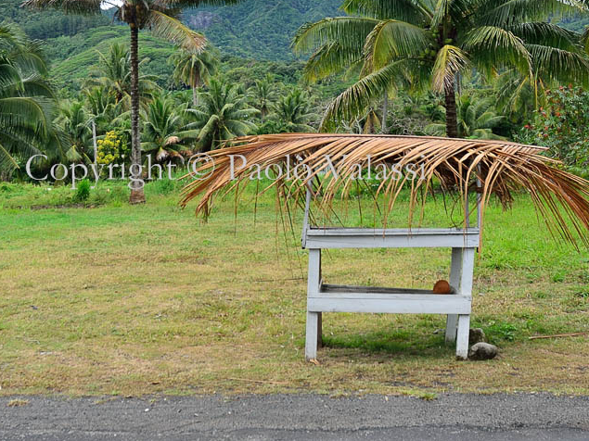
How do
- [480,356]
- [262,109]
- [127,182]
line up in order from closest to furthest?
[480,356] → [127,182] → [262,109]

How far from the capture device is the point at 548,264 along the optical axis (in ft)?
28.6

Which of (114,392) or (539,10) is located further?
(539,10)

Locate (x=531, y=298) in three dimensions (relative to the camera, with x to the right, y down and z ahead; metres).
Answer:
(2.32, 0.76, 7.26)

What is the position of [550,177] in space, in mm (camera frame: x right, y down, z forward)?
(1724, -301, 4948)

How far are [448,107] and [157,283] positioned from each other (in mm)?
9710

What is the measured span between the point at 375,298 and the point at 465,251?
719 mm

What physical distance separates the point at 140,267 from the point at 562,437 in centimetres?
618

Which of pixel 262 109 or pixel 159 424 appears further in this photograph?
pixel 262 109

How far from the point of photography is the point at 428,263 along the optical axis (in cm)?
896

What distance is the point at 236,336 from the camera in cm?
580

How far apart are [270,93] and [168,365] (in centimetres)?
3967

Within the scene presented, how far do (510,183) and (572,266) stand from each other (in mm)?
3398

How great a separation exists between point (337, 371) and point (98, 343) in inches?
76.4

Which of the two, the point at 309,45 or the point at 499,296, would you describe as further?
the point at 309,45

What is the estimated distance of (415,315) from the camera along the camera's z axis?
675 centimetres

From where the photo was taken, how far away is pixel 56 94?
2109 cm

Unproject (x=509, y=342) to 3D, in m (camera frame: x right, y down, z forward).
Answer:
(1.66, 0.94, 5.74)

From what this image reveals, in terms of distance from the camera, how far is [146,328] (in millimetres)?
5995

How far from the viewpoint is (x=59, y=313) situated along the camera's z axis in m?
6.51

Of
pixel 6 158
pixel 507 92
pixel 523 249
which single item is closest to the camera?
pixel 523 249

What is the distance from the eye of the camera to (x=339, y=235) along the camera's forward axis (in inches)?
195

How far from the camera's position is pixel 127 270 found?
872 cm
